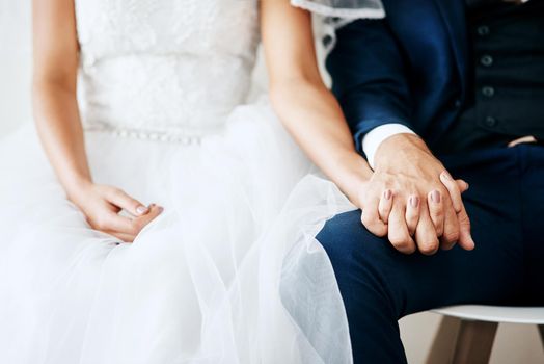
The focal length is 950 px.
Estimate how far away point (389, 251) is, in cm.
133.4
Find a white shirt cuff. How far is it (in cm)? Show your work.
Location: (381, 136)
Edge pixels: (363, 151), (402, 124)
Apparent size = sqrt((402 - 363)^2 + (151 - 124)^2) = 47 px
Physical size ≈ 7.6 cm
Depth = focal length * physical size / apparent size = 950 * 7.6 / 47 = 153.6 cm
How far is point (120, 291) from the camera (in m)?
1.29
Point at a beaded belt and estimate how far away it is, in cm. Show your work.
Location: (148, 134)
Edge pixels: (84, 128), (200, 140)
Apparent size = sqrt((200 - 84)^2 + (140 - 128)^2) = 117 px
Physical size ≈ 21.3 cm
Depth = focal length * physical size / apparent size = 950 * 21.3 / 117 = 172.9 cm
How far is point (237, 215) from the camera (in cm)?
141.2
